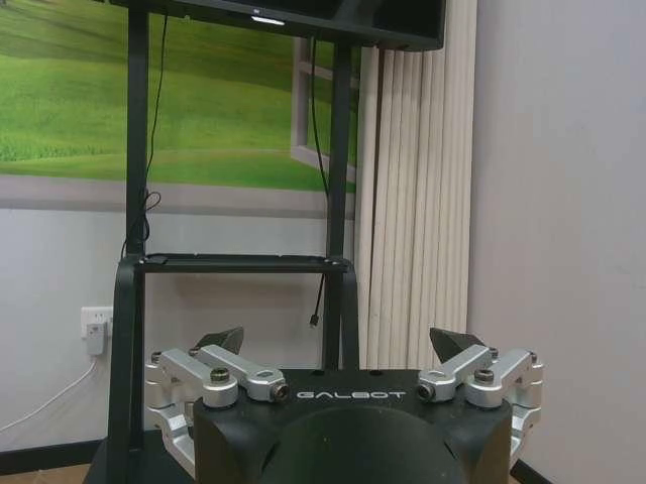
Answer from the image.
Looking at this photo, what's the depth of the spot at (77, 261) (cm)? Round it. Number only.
100
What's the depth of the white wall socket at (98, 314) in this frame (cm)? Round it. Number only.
102
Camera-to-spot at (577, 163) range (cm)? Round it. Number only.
90
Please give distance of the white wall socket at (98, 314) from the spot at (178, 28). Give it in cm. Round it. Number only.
78
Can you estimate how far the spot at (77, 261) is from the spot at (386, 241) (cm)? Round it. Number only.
82
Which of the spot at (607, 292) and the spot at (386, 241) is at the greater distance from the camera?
spot at (386, 241)
